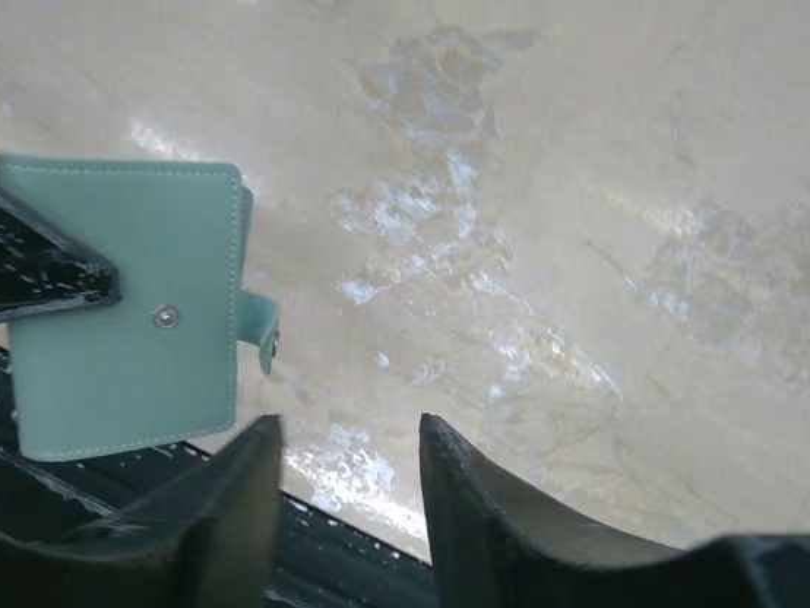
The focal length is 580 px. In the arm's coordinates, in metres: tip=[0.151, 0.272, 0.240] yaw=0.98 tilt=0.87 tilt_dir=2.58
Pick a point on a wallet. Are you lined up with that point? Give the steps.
Wallet: at (135, 373)
Spot straight below the gripper: (363, 385)
Offset right in the image ≈ -0.078 m
Offset up in the image ≈ 0.013 m
Image right, in the arm's axes = (cos(yaw), sin(yaw)) = (cos(0.98), sin(0.98)) = (0.557, 0.830)
Image up, in the arm's axes = (-sin(yaw), cos(yaw)) = (-0.830, 0.557)
Move = offset right * image right + offset up * image up = -0.078 * (0.557, 0.830) + 0.013 * (-0.830, 0.557) = (-0.054, -0.057) m
Goal = tip + move = (0.151, 0.272) + (-0.054, -0.057) = (0.097, 0.215) m
Distance to move = sqrt((-0.054)^2 + (-0.057)^2) = 0.079 m
Lined up (within 0.02 m)? 0.079 >= 0.02, so no
